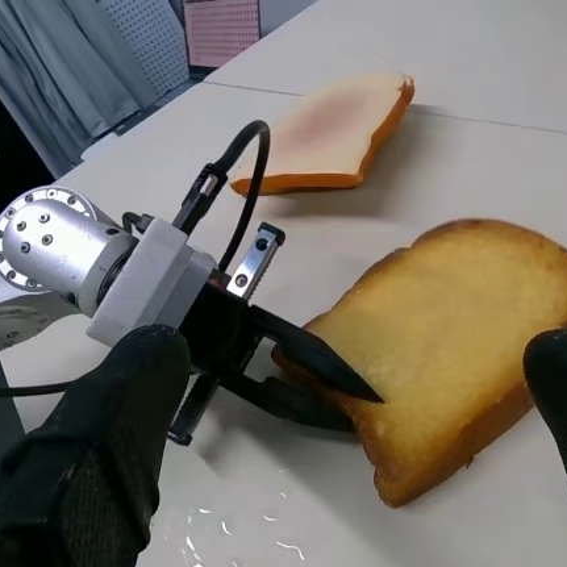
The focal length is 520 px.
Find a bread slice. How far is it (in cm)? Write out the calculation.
Pixel: (437, 322)
Endpoints: (354, 421), (558, 246)
Apparent size = √((558 - 354)² + (421 - 246)²) = 269 px
Physical size ≈ 12.9 cm
Distance = focal length × physical size / apparent size = 520 × 12.9 / 269 = 24.9 cm
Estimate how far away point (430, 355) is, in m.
0.23
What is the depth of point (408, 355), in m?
0.24
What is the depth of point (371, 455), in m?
0.22
